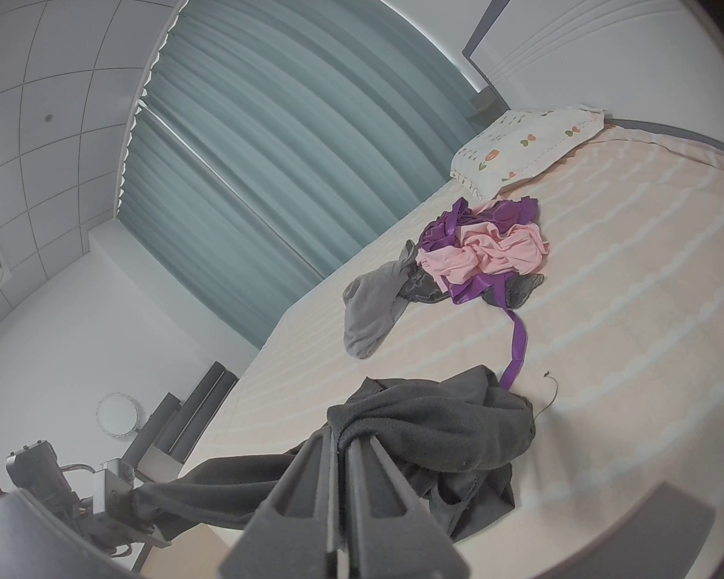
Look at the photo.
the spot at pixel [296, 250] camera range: 6.2ft
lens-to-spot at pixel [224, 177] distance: 5.3ft
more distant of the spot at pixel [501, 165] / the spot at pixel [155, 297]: The spot at pixel [155, 297]
